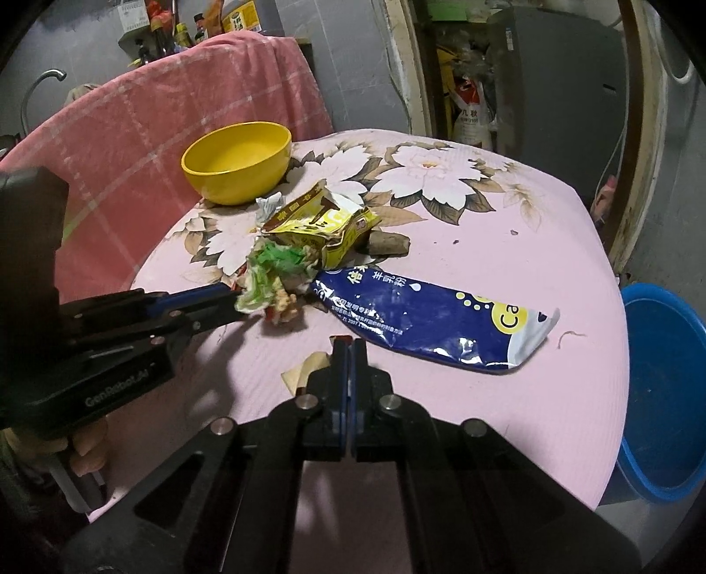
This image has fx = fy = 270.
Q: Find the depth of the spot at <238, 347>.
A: Estimated at 16.1 cm.
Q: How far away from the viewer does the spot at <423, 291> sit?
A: It's roughly 15.6 cm from the lens.
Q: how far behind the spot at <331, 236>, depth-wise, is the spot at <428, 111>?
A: 42.6 cm, approximately.
